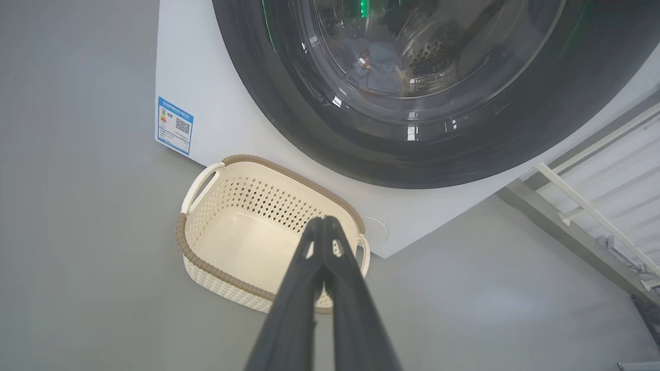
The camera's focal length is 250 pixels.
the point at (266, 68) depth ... 13.2 inches
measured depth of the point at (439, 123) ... 14.2 inches
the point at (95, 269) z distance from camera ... 14.2 inches
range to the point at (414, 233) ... 21.5 inches
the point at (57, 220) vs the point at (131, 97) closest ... the point at (57, 220)
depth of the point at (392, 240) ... 22.8 inches
